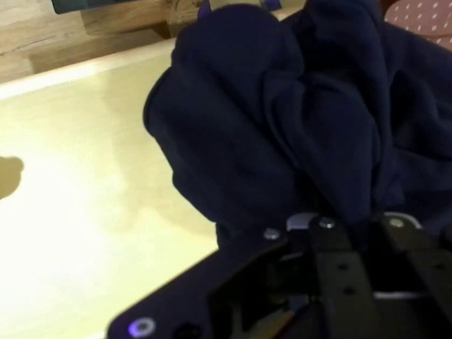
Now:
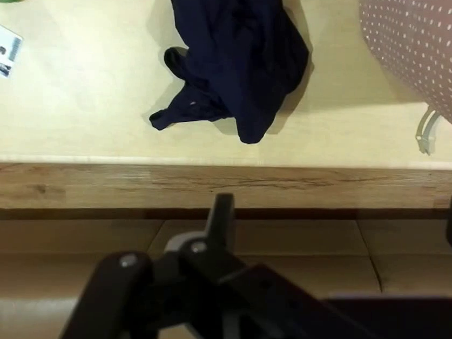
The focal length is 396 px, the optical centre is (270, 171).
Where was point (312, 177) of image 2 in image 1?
hidden
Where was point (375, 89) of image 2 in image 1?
hidden
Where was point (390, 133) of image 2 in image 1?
hidden
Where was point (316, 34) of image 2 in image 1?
hidden
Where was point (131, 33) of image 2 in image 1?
[99, 209]
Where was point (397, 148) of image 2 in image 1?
hidden
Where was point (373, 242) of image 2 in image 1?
hidden
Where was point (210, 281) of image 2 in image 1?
on the gripper
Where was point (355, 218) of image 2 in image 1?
hidden
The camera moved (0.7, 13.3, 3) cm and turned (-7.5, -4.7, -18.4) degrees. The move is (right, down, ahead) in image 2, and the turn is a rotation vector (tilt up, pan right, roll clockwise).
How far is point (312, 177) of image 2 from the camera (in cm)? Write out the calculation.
Same point in image 1: hidden, so can't triangulate
Estimated depth ≈ 126.8 cm
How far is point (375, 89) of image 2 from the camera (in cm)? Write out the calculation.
Same point in image 1: hidden, so can't triangulate
Estimated depth ≈ 73.6 cm
